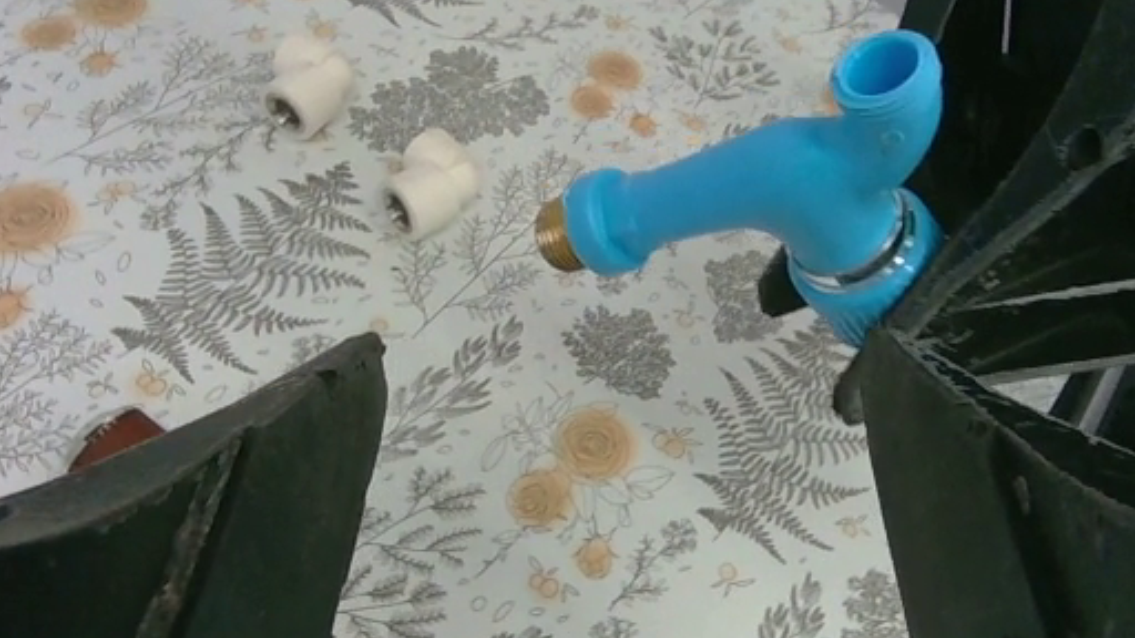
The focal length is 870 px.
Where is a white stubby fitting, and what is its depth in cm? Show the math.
Location: (435, 180)
Edges: (400, 159), (456, 216)
Size in the image = √((456 − 400)² + (216 − 159)²) = 80 px
Physical size ≈ 4.7 cm
Distance = focal length × physical size / size in the image = 870 × 4.7 / 80 = 51.1 cm
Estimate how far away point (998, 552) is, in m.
0.096
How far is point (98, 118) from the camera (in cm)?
48.9
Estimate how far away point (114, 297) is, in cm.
42.8
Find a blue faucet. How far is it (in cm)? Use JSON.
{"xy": [814, 184], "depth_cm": 18.5}
